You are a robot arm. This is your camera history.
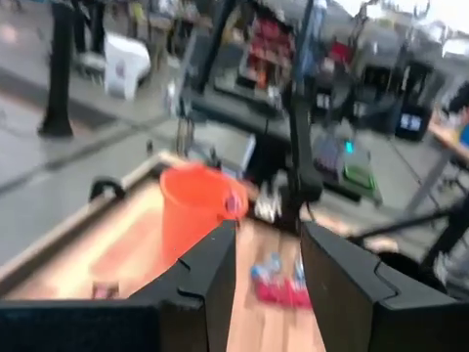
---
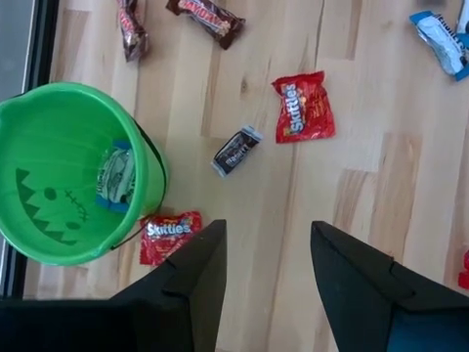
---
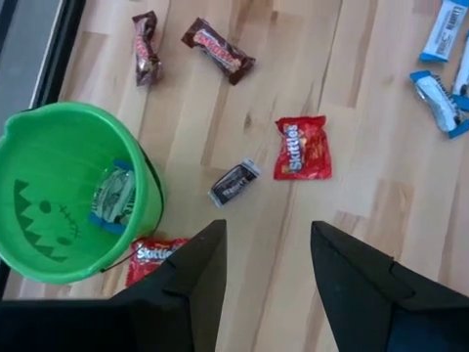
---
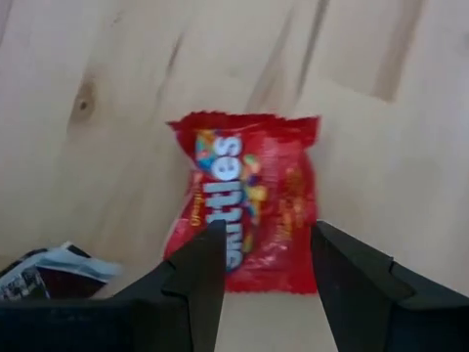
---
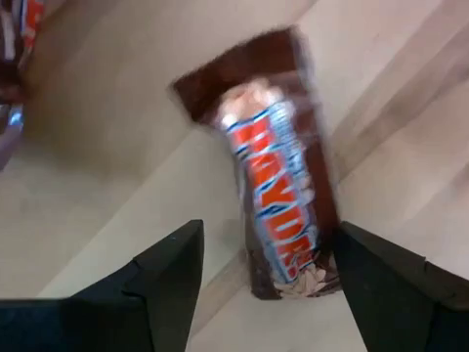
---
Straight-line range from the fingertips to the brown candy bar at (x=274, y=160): 0.033 meters.
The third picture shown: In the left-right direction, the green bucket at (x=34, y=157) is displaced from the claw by 0.231 meters left.
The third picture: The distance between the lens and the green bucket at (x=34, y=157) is 0.334 meters.
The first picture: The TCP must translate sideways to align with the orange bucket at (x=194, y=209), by 0.088 meters left.
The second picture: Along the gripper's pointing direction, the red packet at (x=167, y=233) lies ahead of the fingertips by 0.254 meters.
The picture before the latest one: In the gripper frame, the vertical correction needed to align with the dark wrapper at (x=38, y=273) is 0.016 meters down.
